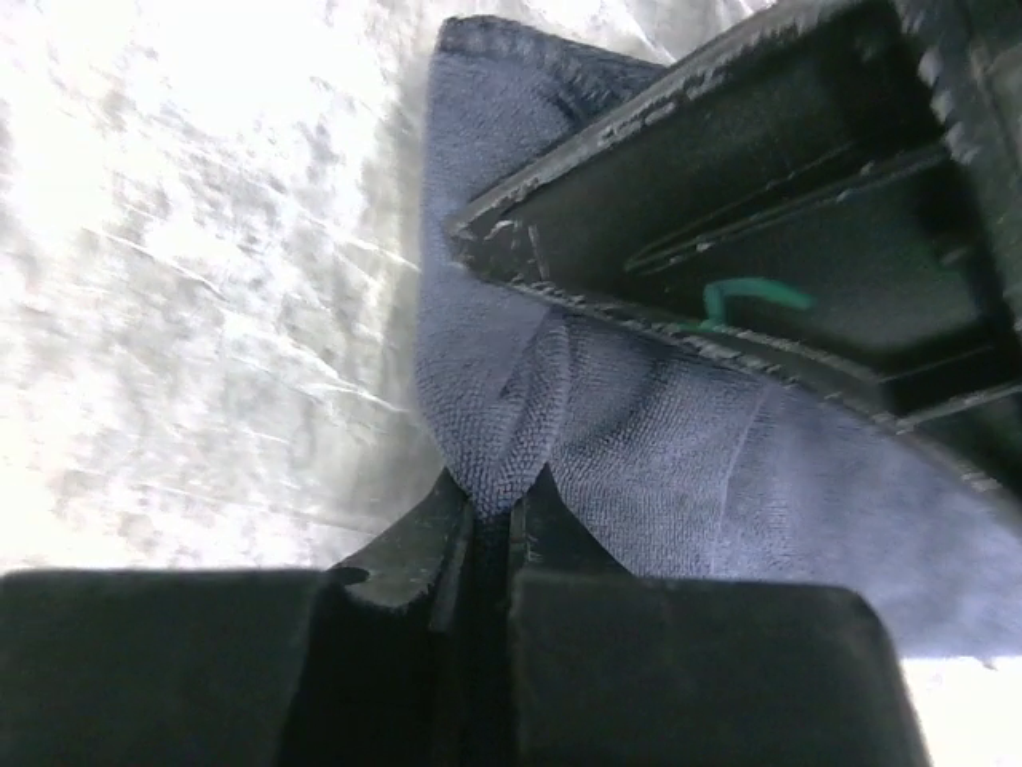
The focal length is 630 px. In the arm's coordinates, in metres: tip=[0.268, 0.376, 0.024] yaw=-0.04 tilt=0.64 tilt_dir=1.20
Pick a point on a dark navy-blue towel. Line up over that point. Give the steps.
Dark navy-blue towel: pixel (705, 470)
Going straight down, the gripper lands at: (494, 443)
Offset right in the image ~ 0.055 m
Offset up in the image ~ -0.011 m
Image right, in the arm's axes = (cos(yaw), sin(yaw)) = (cos(-0.04), sin(-0.04)) = (0.999, -0.040)
Image up, in the arm's axes = (-sin(yaw), cos(yaw)) = (0.040, 0.999)
Move = offset right * image right + offset up * image up = 0.055 * (0.999, -0.040) + (-0.011) * (0.040, 0.999) = (0.055, -0.013) m
Target = tip + move = (0.268, 0.376) + (0.055, -0.013) = (0.323, 0.363) m
Distance to move = sqrt(0.055**2 + (-0.013)**2) = 0.057 m
Lined up to begin with (within 0.02 m)? 0.057 >= 0.02, so no
